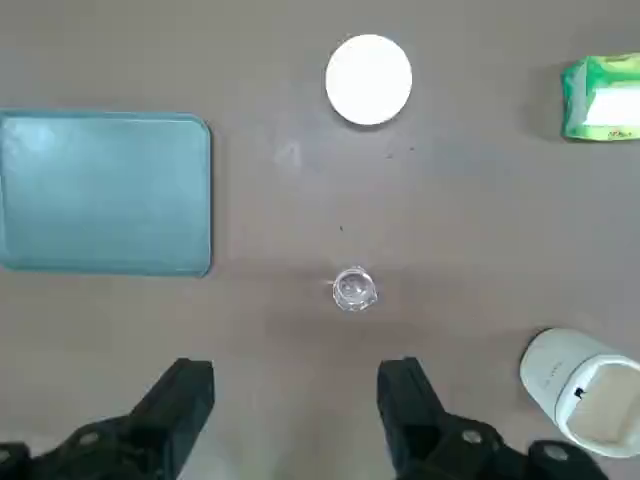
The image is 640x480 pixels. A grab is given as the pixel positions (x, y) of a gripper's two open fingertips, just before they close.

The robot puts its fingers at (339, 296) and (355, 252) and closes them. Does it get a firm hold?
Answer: No

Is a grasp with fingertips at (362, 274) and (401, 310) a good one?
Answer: No

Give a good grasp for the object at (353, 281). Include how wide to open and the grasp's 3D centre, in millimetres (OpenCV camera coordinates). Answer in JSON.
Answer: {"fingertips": [[328, 294], [381, 282]], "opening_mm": 85, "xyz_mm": [50, 70, 614]}

